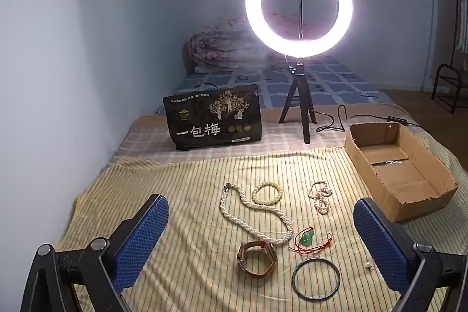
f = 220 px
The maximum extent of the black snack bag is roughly 23.2 cm.
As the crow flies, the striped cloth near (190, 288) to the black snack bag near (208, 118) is 38.5 cm.
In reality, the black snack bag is 13.9 cm wide.
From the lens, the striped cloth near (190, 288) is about 25.2 cm away.
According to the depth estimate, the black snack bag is 53.7 cm from the camera.
